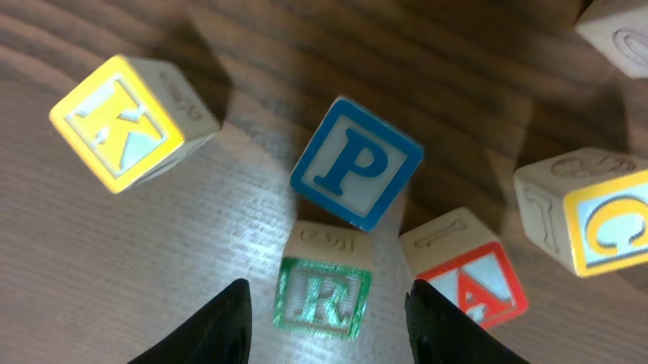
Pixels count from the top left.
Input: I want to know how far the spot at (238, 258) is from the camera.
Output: 13.9cm
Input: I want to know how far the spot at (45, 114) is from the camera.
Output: 12.6cm
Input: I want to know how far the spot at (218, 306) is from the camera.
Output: 7.5cm
